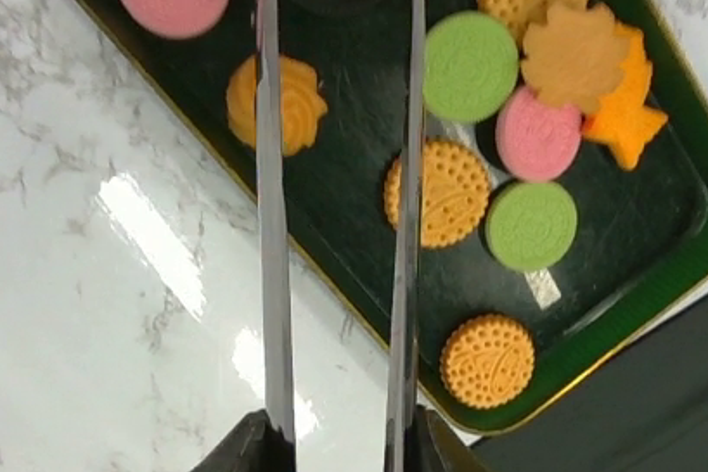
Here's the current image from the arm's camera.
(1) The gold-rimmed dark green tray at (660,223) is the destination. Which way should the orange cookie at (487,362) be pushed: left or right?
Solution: Right.
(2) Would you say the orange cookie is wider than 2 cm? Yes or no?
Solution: Yes.
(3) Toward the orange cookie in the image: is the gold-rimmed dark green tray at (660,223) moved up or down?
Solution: Down.
